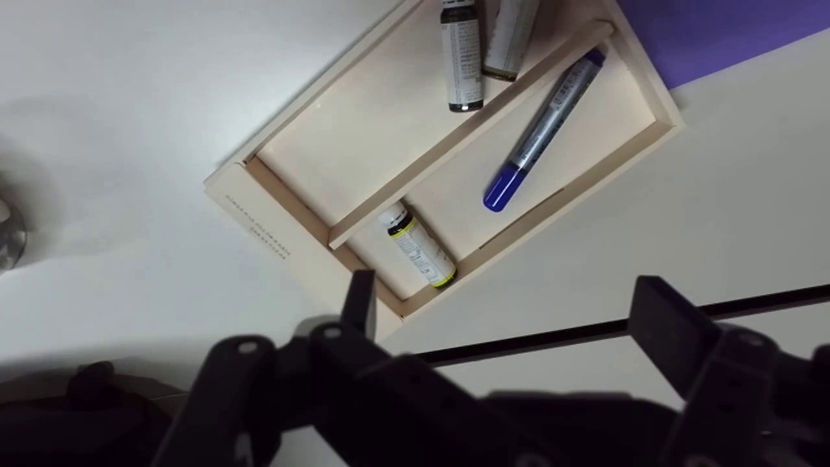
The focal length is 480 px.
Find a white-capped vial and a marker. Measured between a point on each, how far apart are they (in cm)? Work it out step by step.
White-capped vial: at (497, 63), depth ≈ 30.6 cm
Marker: at (574, 82), depth ≈ 31.4 cm
Gap across the image ≈ 5.4 cm
Depth gap = 31.4 - 30.6 = 0.8 cm
Total distance = √(gap across the image² + depth gap²) = √(5.4² + 0.8²) = 5.5 cm
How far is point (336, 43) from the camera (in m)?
0.32
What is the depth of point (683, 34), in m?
0.32
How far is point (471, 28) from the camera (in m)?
0.30
